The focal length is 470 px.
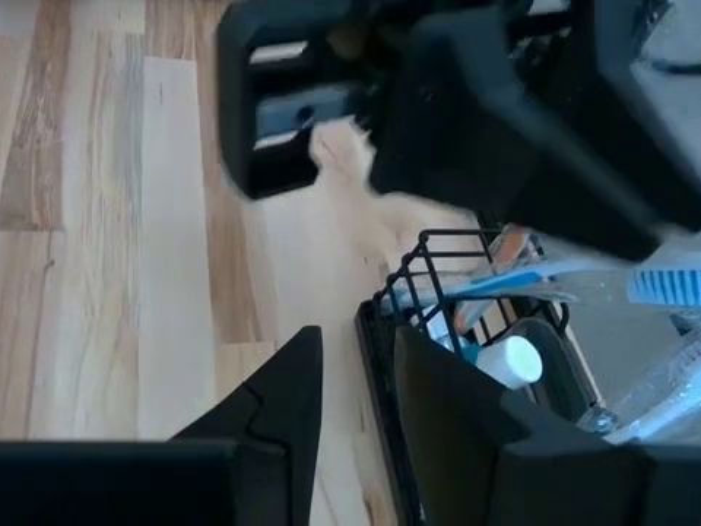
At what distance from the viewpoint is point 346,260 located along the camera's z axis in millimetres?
351

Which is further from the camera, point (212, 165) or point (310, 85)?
point (212, 165)

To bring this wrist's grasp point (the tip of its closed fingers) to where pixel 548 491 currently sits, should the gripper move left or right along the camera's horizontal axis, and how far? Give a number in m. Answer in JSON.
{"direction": "right", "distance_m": 0.018}

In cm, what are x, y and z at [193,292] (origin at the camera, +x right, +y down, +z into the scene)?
(-10.2, 1.9, 30.0)

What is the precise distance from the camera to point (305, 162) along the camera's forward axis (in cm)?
15.7

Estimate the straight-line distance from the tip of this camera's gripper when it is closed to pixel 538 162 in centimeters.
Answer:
6.9

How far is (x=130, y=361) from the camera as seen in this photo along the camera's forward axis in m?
0.27

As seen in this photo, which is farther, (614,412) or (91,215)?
(91,215)

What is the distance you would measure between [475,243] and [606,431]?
23.1 cm

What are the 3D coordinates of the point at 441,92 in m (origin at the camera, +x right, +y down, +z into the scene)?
(0.026, -0.048, 0.136)

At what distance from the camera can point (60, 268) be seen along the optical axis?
0.28 m

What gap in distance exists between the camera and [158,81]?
387 mm

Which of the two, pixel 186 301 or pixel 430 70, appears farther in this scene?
pixel 186 301

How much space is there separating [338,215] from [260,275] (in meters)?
0.09

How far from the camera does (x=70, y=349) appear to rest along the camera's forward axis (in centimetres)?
25.8

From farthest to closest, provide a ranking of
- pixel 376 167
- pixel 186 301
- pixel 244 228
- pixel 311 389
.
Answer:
1. pixel 244 228
2. pixel 186 301
3. pixel 376 167
4. pixel 311 389

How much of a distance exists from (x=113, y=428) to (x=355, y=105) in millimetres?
214

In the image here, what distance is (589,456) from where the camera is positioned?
44 millimetres

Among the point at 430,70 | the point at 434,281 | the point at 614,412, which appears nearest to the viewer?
the point at 430,70

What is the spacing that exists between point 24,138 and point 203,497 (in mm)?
375

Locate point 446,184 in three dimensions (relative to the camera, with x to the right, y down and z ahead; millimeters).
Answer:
(30, -25, 155)

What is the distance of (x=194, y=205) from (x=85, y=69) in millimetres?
159

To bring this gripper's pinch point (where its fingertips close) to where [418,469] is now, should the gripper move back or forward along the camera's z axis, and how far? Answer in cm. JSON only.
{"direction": "back", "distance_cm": 2.1}

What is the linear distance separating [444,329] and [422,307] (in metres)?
0.02

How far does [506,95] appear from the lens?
131 millimetres

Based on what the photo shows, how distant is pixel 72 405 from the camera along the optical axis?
244 millimetres

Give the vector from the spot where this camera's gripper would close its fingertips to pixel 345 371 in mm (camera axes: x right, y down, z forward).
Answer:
(-6, 51, 195)
